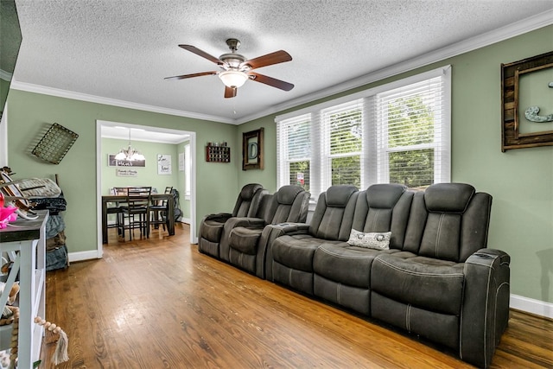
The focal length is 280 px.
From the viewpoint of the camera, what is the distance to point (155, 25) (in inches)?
95.1

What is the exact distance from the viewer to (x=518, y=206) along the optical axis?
2.46m

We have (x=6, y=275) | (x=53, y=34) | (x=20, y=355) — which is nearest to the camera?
(x=20, y=355)

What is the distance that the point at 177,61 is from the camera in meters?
3.13

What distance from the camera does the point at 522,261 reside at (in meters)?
2.44

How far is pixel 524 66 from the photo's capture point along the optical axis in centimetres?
241

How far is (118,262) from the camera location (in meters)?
4.12

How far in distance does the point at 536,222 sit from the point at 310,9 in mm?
2594

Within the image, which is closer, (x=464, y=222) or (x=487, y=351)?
(x=487, y=351)

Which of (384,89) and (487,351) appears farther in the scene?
(384,89)

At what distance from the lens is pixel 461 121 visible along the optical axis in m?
2.81

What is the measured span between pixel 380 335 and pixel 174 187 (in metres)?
7.84

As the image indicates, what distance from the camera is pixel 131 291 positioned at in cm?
298

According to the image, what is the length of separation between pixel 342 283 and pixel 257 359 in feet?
3.30

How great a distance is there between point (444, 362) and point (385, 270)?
64cm

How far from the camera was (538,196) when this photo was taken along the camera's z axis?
7.73ft

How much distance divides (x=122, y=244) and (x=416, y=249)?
524cm

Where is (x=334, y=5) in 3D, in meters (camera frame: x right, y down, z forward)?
(0.46, -1.40, 2.17)

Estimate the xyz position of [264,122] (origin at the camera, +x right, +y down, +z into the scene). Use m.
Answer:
(-0.23, -1.21, 5.38)

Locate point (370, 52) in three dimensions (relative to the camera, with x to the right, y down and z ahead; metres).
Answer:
(1.00, -1.41, 2.97)

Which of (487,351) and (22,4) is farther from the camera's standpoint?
(22,4)

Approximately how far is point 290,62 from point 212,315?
9.01 ft

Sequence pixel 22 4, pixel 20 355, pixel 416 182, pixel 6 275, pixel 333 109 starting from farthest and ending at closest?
pixel 333 109, pixel 416 182, pixel 22 4, pixel 6 275, pixel 20 355
